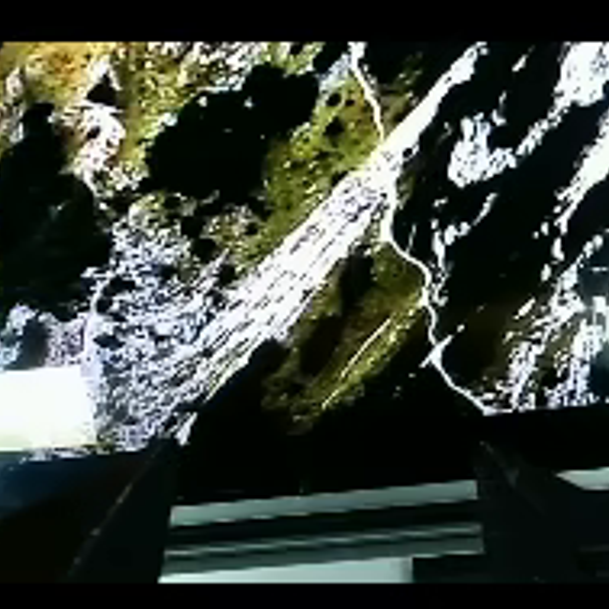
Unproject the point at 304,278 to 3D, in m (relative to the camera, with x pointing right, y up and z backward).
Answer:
(0.000, 0.012, -0.355)

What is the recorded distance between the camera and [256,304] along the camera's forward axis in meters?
0.362

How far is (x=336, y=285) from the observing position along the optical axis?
1.160 feet

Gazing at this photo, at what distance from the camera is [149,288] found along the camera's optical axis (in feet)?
1.200

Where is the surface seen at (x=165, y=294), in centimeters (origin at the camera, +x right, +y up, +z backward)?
(-6.6, 0.5, -36.6)

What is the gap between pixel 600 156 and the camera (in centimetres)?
32.1

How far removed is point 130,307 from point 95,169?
6.7 centimetres

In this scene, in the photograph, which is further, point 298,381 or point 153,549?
point 298,381

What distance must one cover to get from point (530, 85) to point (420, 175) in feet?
0.184

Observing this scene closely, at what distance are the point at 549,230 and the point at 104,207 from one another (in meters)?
0.198

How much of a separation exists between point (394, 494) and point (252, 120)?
19.3 cm

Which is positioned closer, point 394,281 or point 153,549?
point 153,549

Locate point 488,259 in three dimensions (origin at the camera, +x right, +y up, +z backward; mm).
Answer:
(80, 20, -339)

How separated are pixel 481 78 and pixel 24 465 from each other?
0.296 meters

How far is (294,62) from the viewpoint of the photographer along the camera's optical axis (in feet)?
1.077

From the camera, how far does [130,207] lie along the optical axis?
0.354m

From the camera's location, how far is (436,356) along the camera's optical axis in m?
0.356

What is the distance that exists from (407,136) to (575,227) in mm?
80

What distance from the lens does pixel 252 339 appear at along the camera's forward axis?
36.8cm

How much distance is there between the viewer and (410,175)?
33.4cm
